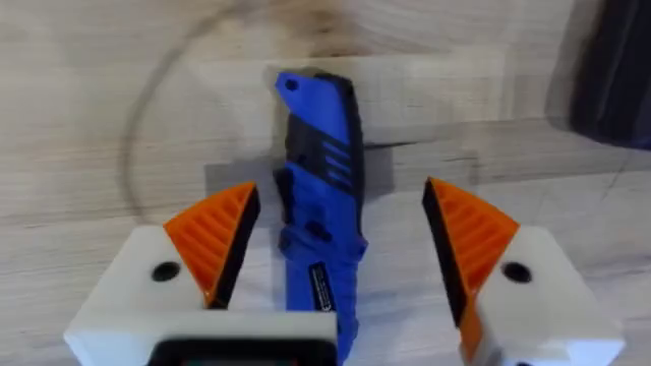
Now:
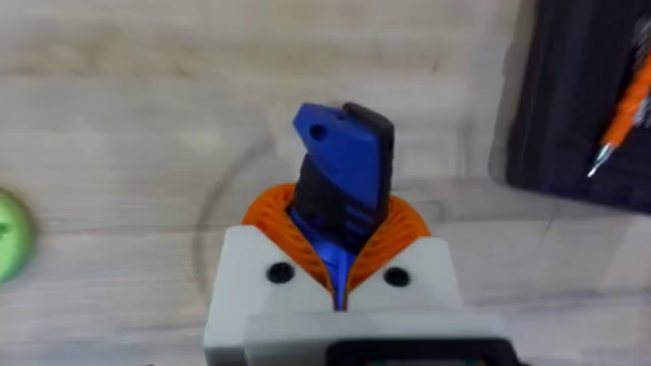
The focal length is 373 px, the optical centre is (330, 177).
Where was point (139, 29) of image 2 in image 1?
out of view
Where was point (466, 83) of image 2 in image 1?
out of view
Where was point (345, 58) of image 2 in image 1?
out of view
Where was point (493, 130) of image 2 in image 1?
[560, 50]
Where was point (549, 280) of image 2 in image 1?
[603, 246]
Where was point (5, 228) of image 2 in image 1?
out of view
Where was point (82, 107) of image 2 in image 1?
out of view
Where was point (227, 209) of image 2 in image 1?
[174, 185]
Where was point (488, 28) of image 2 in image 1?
out of view
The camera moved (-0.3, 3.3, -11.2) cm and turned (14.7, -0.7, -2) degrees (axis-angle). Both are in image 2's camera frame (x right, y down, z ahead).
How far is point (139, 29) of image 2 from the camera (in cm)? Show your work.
Same point in image 1: out of view, so can't triangulate
Estimated depth ≈ 32.2 cm
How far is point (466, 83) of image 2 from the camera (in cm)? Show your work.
Same point in image 1: out of view, so can't triangulate
Estimated depth ≈ 36.8 cm
